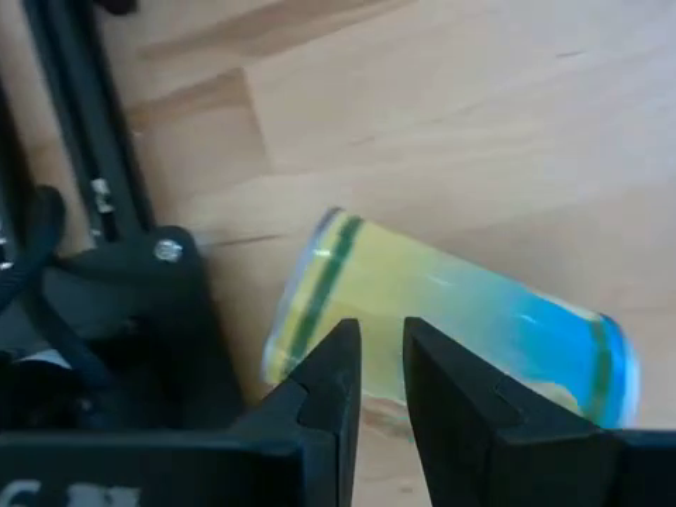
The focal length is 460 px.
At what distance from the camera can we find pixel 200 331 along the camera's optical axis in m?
0.184

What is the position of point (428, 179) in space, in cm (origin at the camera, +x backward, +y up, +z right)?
(-19.0, 3.1, 3.8)

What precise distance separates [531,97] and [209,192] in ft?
0.461

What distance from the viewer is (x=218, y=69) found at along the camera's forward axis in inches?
7.81

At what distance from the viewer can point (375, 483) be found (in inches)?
7.99

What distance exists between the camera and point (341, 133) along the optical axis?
0.193 m

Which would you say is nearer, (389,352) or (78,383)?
(389,352)

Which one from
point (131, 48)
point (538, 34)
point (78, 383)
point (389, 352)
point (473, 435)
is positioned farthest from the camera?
point (131, 48)

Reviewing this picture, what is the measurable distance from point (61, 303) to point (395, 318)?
14.0 centimetres

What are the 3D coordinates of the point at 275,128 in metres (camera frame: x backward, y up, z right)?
(-0.197, 0.054, -0.027)

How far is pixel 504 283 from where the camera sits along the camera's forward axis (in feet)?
0.457

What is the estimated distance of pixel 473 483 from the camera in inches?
2.46

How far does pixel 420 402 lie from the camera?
0.086 meters

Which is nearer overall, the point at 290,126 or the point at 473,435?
the point at 473,435

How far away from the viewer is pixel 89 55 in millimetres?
190

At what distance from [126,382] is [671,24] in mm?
244

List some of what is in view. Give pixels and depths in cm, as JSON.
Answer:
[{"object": "toppled yellow-and-blue can", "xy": [457, 302], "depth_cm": 13.6}]

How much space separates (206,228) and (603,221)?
16.7 centimetres
